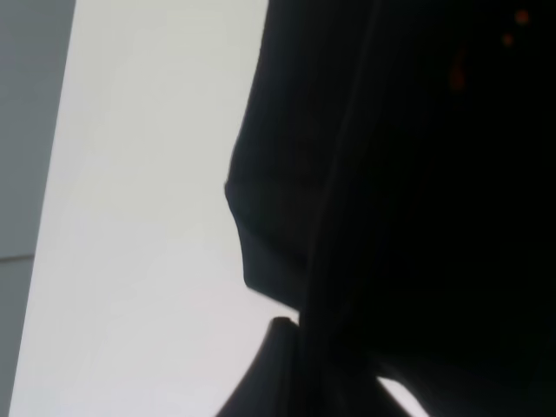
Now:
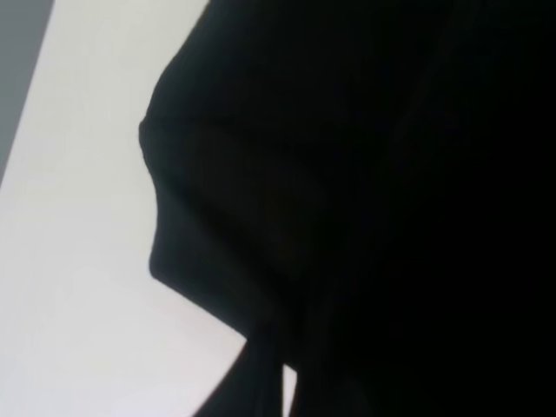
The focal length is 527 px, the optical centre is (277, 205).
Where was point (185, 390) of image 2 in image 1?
[208, 256]
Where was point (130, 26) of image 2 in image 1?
[147, 25]
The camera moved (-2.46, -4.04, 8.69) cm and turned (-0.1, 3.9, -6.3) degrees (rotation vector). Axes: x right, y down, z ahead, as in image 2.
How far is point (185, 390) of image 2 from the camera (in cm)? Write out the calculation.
In image 1: (208, 256)
Lens distortion: small
Corrected for the turn = (208, 256) rotated by (0.1, -3.9, 6.3) degrees = (166, 246)
Parallax in y = 246 - 390 = -144 px
Pixels from centre = 246 - 205 = 41 px
Depth = (focal length * move down - pixels from centre * move ahead) / parallax = (527 * (-4.04) - 41 * 8.69) / (-144) = (-2129.08 - 356.29) / (-144) = -2485.37 / (-144) = 17.3 cm
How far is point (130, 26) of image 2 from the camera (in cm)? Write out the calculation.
In image 1: (147, 25)
Lens distortion: small
Corrected for the turn = (147, 25) rotated by (0.1, -3.9, 6.3) degrees = (129, 5)
Parallax in y = 5 - 26 = -21 px
Pixels from centre = 5 - 205 = -200 px
Depth = (focal length * move down - pixels from centre * move ahead) / parallax = (527 * (-4.04) - (-200) * 8.69) / (-21) = (-2129.08 - (-1738)) / (-21) = -391.08 / (-21) = 18.6 cm
